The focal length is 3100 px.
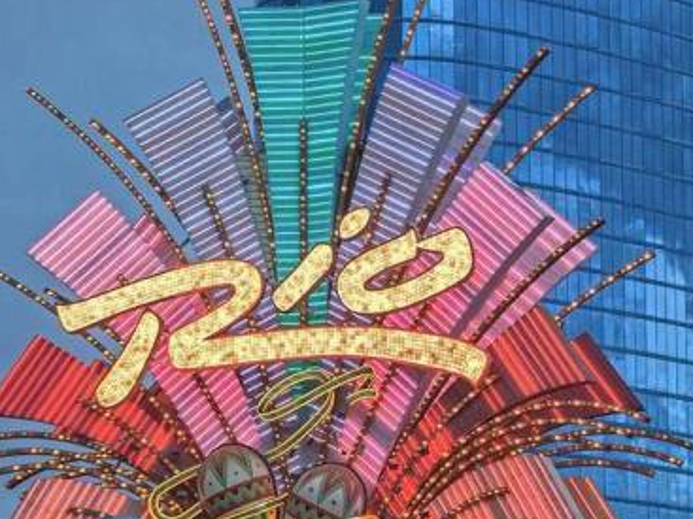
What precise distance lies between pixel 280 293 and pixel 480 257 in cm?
403

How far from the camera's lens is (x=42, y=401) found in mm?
62760

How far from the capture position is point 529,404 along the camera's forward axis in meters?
60.5

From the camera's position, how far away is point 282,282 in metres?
61.0

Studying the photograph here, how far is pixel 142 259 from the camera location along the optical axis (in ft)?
206

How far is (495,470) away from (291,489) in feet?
13.2

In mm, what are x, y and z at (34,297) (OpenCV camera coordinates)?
(-6362, 769, 63074)

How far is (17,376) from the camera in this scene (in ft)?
206

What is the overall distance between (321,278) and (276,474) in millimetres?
4071

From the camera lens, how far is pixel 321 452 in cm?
6103

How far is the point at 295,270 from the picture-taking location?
199 feet

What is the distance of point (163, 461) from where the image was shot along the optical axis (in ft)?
204

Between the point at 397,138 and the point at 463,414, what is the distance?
225 inches

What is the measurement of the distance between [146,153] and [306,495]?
8139mm

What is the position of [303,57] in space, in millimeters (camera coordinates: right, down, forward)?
(-893, -4151, 63732)

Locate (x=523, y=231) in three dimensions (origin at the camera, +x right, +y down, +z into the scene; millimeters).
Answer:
(3465, -552, 60708)

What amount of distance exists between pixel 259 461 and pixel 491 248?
6.20 m

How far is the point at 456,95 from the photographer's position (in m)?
63.2
